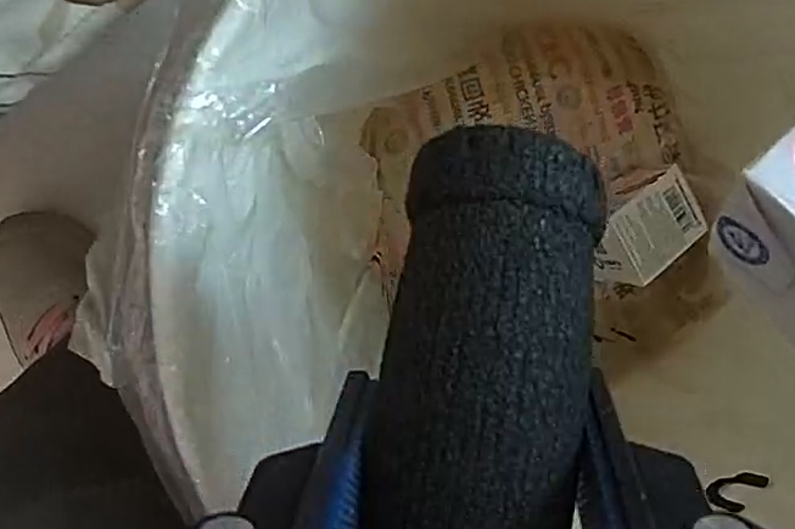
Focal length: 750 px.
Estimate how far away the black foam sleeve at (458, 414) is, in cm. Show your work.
Real size ≈ 2.9 cm
Edge pixels: (372, 404), (581, 430)
Size in the image = √((581 − 372)² + (430 − 404)²) = 211 px
Depth = focal length × real size / size in the image = 750 × 2.9 / 211 = 10.3 cm
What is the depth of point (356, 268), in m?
0.309
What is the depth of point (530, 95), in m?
0.421
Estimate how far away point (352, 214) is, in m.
0.317
